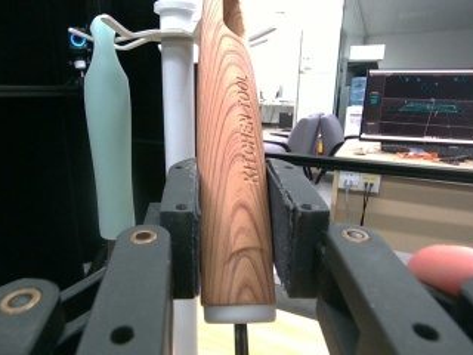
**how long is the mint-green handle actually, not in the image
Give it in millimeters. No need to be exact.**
Roughly 122 millimeters.

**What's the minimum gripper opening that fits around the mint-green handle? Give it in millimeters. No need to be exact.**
Roughly 24 millimeters.

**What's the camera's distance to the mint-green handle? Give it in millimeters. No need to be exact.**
Roughly 176 millimeters.

